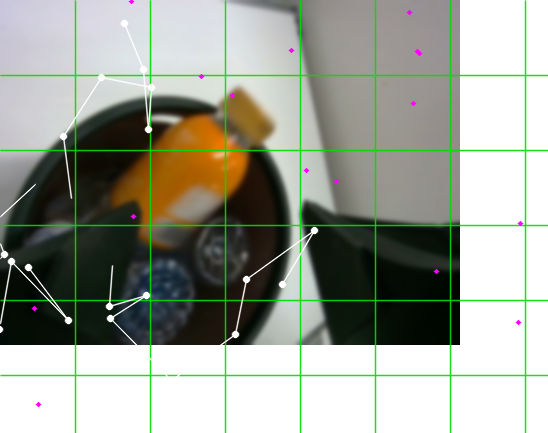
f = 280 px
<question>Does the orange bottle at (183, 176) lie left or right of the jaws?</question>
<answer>Left.</answer>
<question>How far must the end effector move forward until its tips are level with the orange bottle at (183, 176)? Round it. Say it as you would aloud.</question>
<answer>Four centimetres.</answer>
